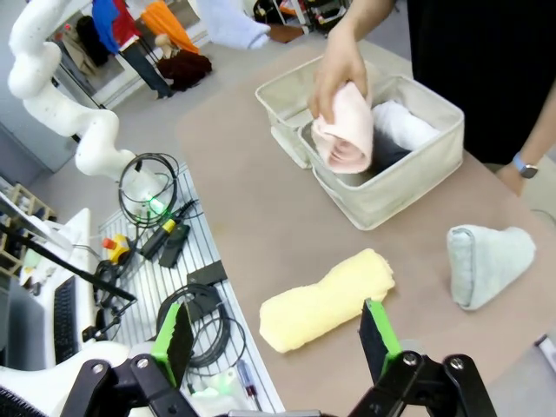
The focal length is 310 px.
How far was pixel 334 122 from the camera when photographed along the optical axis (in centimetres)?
47.7

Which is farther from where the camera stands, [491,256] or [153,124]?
[153,124]

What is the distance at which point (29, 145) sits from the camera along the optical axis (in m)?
3.411

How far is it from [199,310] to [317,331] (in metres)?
0.420

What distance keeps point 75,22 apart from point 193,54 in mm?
1847

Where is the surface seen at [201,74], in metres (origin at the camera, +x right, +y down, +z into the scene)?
(-0.854, -1.570, 3.203)

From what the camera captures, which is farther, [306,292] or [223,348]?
[223,348]

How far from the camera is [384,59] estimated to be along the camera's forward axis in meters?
2.301

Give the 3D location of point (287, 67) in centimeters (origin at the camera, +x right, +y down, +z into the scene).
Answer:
(3.0, -53.0, 104.6)

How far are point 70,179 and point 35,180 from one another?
1288mm

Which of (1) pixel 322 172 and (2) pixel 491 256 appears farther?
(1) pixel 322 172

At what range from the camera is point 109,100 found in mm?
3894

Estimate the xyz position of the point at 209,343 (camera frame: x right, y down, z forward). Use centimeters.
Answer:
(-17.7, 33.0, 75.4)

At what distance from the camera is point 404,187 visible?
1.790 ft

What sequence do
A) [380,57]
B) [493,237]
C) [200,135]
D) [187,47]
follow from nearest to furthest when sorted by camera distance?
[493,237] → [200,135] → [380,57] → [187,47]

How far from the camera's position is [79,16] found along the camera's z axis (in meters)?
2.871

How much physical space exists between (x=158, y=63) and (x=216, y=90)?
86.3 cm

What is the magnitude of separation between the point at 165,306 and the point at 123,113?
12.283 ft

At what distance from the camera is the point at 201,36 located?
3805 millimetres

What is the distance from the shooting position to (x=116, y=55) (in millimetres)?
3510

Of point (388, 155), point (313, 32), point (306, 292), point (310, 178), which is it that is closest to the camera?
point (306, 292)

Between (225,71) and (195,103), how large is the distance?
532 mm

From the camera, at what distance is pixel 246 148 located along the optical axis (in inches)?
34.53
